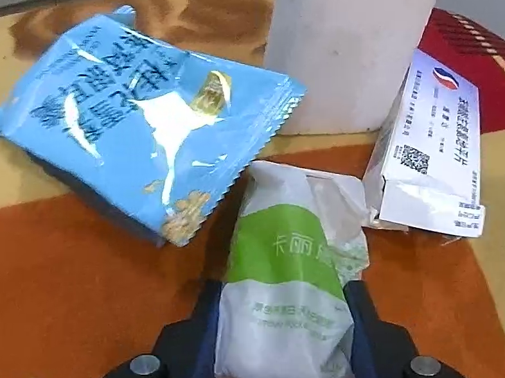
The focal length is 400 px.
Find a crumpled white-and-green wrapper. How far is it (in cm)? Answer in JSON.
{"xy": [292, 292], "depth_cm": 10.0}
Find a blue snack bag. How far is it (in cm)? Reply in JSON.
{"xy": [144, 119], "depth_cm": 12.7}
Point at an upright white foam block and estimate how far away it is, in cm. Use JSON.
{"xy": [346, 29], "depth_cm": 13.2}
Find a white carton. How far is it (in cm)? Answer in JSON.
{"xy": [437, 137], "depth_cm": 16.5}
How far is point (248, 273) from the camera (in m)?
0.105
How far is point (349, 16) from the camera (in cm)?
12.8
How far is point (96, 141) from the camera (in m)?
0.120
